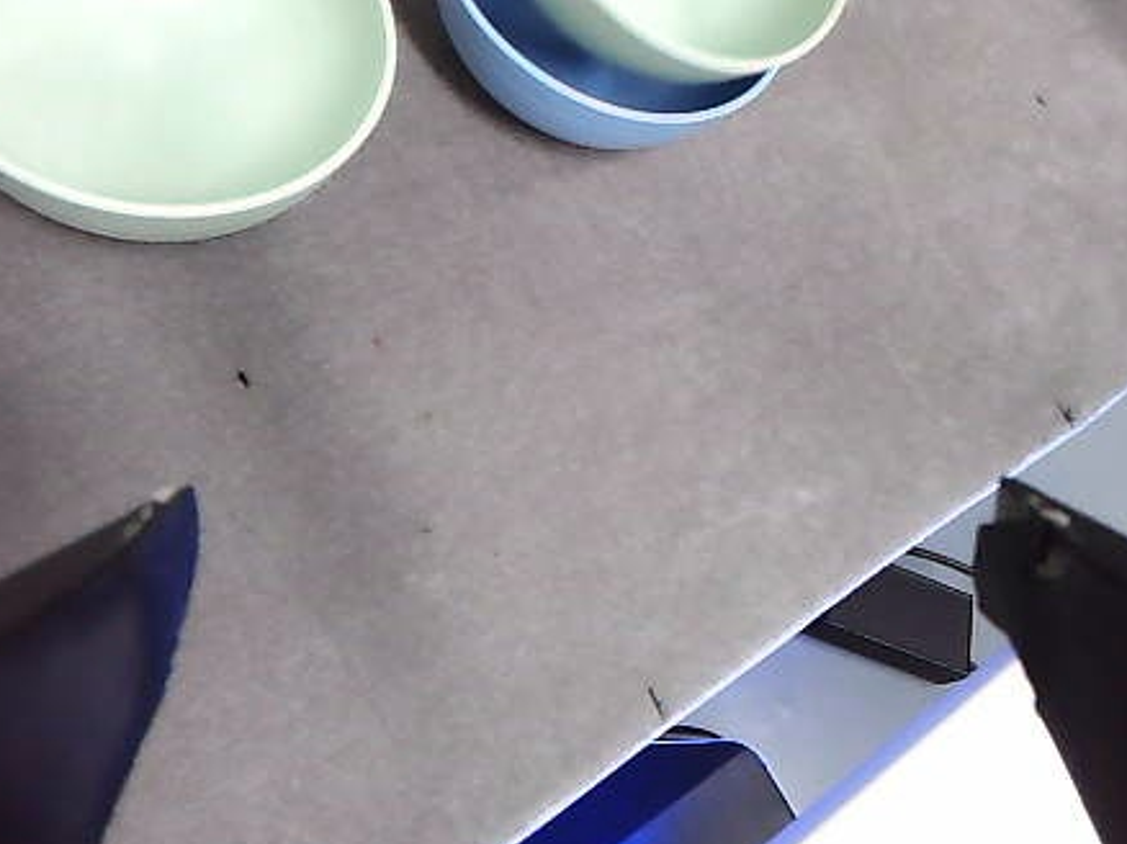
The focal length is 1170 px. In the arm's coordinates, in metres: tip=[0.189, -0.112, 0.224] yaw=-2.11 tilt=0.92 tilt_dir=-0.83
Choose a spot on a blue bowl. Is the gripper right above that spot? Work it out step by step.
Blue bowl: pixel (590, 104)
Spot straight below the gripper: (315, 767)
Offset right in the image ~ 0.060 m
Offset up in the image ~ 0.198 m
Image right, in the arm's axes = (cos(yaw), sin(yaw)) = (cos(-2.11), sin(-2.11)) = (-0.513, -0.858)
Image up, in the arm's axes = (-sin(yaw), cos(yaw)) = (0.858, -0.513)
Move = offset right * image right + offset up * image up = 0.060 * (-0.513, -0.858) + 0.198 * (0.858, -0.513) = (0.139, -0.153) m
New position = tip + move = (0.189, -0.112) + (0.139, -0.153) = (0.328, -0.265) m
Distance to move = sqrt(0.139**2 + (-0.153)**2) = 0.207 m
Lined up (within 0.02 m)? 0.207 >= 0.02, so no
